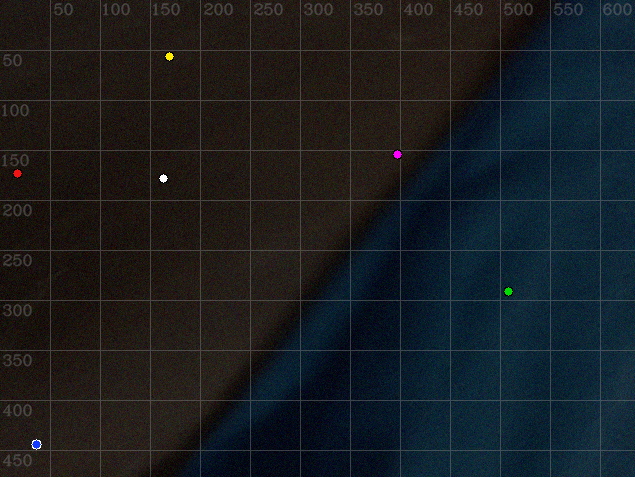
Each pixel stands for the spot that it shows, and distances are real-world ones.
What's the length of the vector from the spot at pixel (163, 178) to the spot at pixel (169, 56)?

~0.035 m

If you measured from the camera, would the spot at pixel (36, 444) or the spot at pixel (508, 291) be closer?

The nearer one is the spot at pixel (36, 444).

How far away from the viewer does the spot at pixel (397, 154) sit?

Around 0.202 m.

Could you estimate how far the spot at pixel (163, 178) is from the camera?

0.182 m, roughly.

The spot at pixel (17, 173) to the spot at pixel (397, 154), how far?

Around 0.112 m.

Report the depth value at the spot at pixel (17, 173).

I'd estimate 0.171 m.

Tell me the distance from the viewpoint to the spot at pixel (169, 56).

The spot at pixel (169, 56) sits about 0.185 m away.

